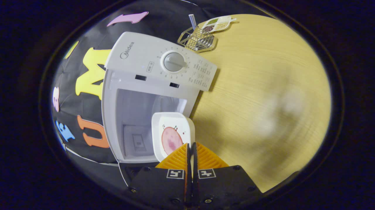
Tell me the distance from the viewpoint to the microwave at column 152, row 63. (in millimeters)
131
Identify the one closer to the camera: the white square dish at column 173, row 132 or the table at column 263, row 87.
table
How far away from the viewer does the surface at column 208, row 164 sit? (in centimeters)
7.9
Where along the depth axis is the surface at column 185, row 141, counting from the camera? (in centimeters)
16.8
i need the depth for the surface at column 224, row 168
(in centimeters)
6.1
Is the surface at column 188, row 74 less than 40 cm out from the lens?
Yes.
